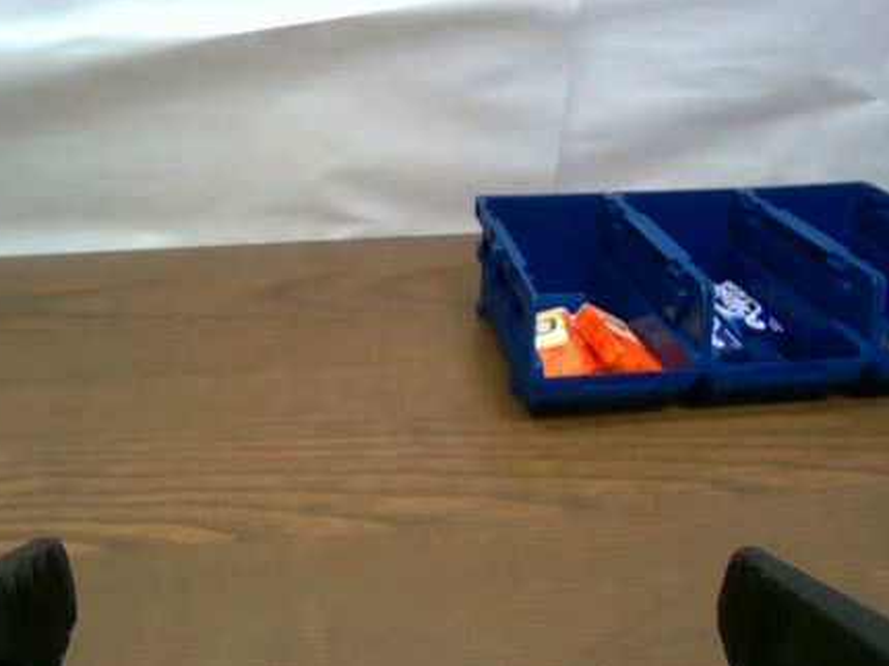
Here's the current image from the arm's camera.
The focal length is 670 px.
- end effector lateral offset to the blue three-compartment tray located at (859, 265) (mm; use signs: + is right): 248
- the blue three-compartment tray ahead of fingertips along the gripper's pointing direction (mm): 297
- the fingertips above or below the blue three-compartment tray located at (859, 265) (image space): below
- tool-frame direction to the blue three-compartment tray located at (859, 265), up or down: down
